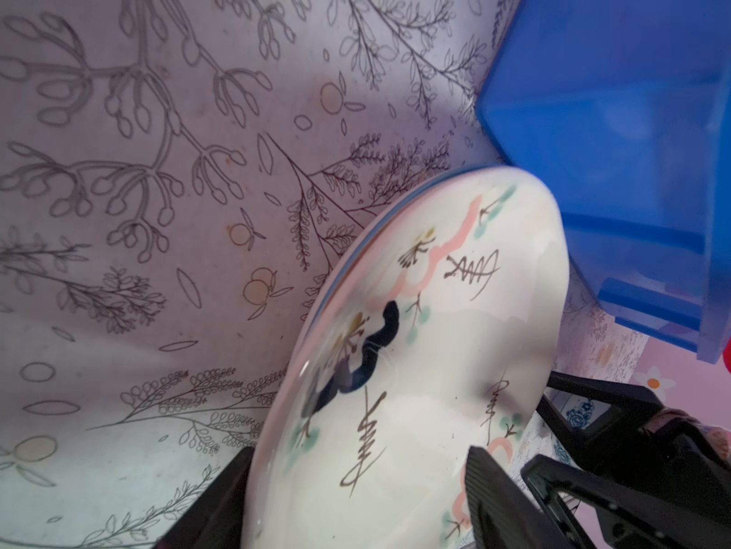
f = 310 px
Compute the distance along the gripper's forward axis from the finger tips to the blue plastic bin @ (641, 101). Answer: 1.9 inches
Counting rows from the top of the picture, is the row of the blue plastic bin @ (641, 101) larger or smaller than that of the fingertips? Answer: smaller
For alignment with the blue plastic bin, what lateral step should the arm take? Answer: 3.5 inches to the right
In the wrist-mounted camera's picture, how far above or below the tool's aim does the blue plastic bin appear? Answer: 3.7 inches up
